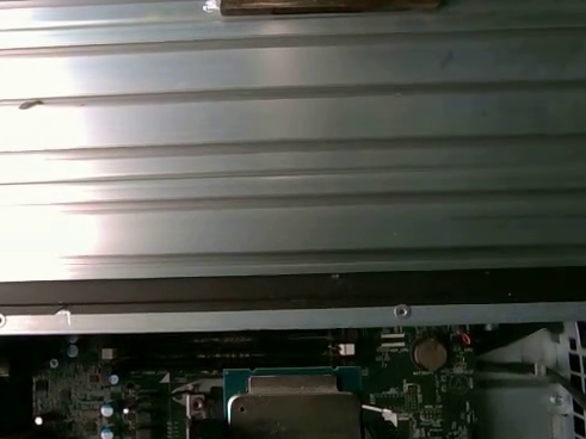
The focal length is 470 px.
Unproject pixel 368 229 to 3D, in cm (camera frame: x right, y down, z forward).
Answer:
(5.3, 0.8, 34.4)

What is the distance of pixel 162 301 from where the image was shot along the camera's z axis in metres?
0.156

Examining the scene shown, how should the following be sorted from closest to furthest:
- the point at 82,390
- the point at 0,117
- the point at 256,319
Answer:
the point at 256,319
the point at 82,390
the point at 0,117

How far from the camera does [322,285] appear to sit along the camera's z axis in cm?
15.9

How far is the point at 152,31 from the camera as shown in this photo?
350 mm

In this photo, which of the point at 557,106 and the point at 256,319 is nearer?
the point at 256,319

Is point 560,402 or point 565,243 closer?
point 560,402

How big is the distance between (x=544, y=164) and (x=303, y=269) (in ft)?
0.621

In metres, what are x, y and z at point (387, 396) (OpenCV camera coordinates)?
(0.060, 0.113, 0.300)

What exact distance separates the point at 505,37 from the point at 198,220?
26.3 centimetres

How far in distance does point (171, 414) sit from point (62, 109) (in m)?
0.232

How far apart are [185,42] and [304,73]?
0.300 ft

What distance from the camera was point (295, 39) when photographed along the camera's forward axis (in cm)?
35.3

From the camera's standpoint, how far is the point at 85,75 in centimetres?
34.4

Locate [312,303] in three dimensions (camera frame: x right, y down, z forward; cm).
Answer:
(0.6, 2.8, 15.8)

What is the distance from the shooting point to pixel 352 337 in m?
0.296

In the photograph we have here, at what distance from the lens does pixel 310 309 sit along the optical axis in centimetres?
15.8

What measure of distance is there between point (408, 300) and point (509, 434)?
8.63 inches

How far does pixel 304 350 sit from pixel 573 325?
0.172 meters

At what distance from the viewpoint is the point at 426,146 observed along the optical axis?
349 millimetres

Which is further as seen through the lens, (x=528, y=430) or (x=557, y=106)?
(x=557, y=106)

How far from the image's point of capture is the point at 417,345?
301 mm

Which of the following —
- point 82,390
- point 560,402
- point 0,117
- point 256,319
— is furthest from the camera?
point 0,117
